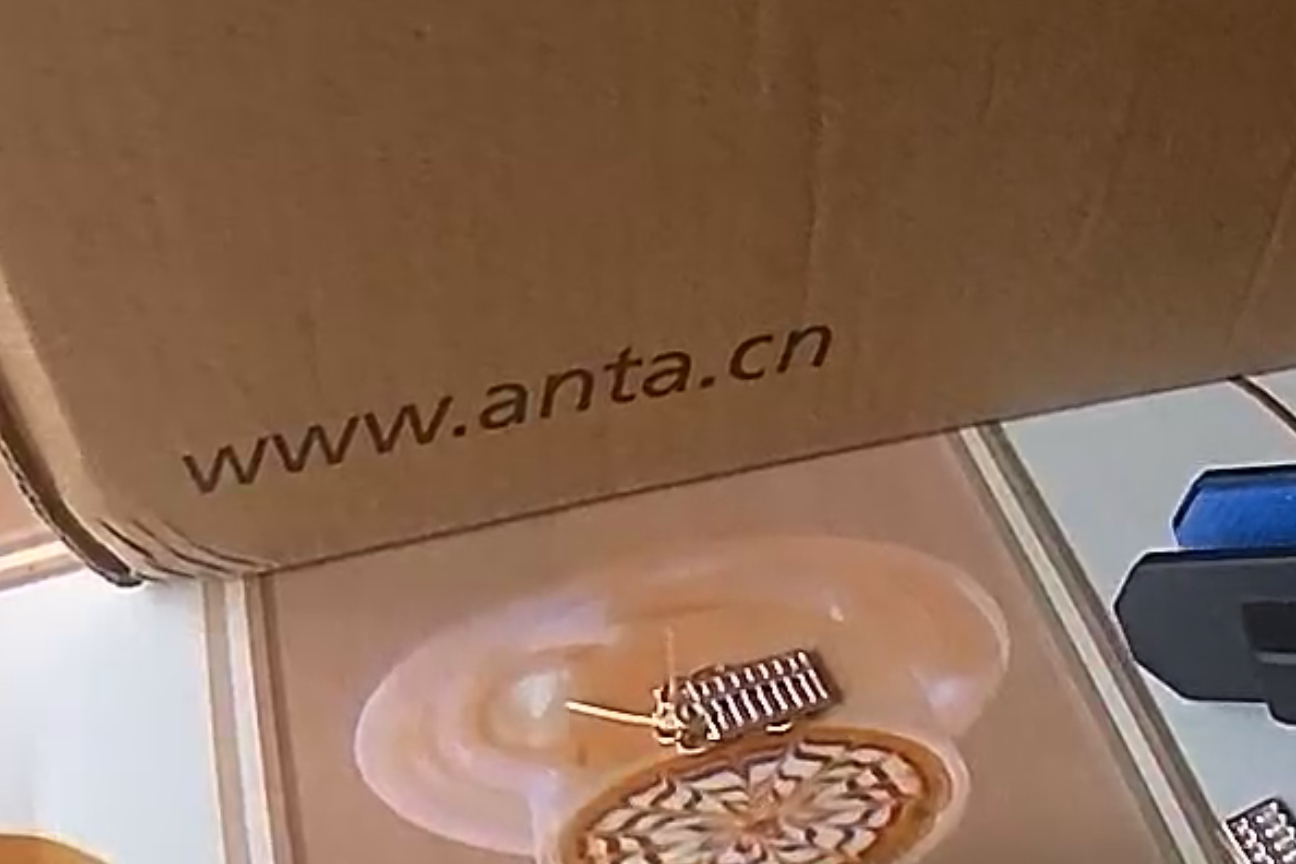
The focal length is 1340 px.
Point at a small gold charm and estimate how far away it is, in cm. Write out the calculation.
Pixel: (703, 708)
Opposite edges: (625, 726), (832, 680)
Size in the image = √((832 − 625)² + (726 − 680)²) = 212 px
Physical size ≈ 2.4 cm
Depth = focal length × physical size / size in the image = 1340 × 2.4 / 212 = 15.2 cm
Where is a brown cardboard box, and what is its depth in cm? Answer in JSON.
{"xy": [448, 29], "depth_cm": 10.8}
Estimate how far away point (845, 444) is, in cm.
17.1
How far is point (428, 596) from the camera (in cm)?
15.9
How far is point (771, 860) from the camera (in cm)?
13.9
